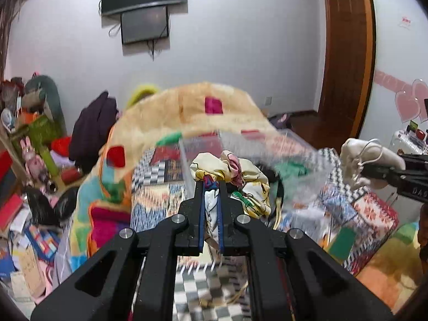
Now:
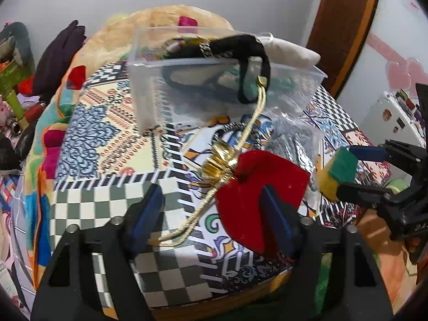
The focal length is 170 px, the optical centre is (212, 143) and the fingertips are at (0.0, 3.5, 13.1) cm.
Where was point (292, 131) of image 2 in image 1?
[304, 226]
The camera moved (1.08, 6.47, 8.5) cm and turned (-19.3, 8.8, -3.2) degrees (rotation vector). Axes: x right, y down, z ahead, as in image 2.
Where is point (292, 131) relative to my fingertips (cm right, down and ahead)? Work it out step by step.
In image 1: (304, 226)
Lens distortion: too large to triangulate
Estimated depth ≈ 15.6 cm
Right of the camera ≈ 8.0 cm
Down from the camera ≈ -1.1 cm
Offset = (right, down, depth) - fingertips = (8.0, -1.1, 15.6) - (0.0, 3.5, 13.1) = (8.0, -4.6, 2.5) cm
Between the fingers? no
